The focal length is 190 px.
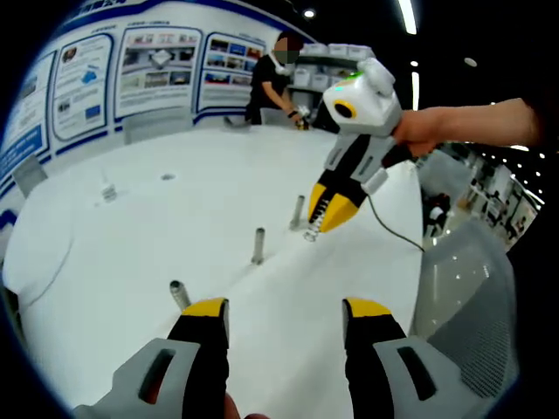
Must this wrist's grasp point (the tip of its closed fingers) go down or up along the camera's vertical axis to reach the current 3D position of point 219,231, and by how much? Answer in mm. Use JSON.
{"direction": "up", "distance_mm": 28}

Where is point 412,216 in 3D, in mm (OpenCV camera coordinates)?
(405, 8, 474)

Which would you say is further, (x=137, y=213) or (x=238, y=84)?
(x=238, y=84)

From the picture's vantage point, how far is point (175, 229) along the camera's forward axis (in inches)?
10.89

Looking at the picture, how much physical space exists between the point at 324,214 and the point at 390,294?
6.92 inches

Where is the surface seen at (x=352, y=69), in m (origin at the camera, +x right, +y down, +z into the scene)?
(1.021, -2.105, 1.951)

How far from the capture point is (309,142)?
102.2cm

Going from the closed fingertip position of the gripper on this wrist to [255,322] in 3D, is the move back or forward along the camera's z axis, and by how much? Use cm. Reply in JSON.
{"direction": "forward", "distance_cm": 6.6}

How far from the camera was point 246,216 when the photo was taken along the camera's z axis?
34.2 centimetres

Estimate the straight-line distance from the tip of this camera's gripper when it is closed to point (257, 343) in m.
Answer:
0.096

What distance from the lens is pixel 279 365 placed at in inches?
5.61

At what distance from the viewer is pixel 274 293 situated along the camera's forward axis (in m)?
0.219

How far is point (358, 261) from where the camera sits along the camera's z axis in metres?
0.288

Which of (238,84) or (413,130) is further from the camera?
(238,84)

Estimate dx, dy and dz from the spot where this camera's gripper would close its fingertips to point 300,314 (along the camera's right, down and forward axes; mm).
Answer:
(18, 63, 83)

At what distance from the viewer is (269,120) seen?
4.614ft

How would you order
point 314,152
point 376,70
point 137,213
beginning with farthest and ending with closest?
point 314,152 > point 137,213 > point 376,70

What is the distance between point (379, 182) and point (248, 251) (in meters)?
0.202

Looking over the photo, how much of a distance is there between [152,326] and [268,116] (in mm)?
1554

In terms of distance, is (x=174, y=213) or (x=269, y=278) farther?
(x=174, y=213)

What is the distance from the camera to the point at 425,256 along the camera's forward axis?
32.1 cm

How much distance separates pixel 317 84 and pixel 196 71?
1.662m

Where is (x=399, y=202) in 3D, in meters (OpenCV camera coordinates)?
(0.401, -0.039, 0.543)

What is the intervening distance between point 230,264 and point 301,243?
4.80 inches

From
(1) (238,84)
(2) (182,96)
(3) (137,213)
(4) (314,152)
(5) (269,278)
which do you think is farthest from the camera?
(1) (238,84)

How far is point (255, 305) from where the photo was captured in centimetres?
19.9

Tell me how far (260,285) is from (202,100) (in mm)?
2360
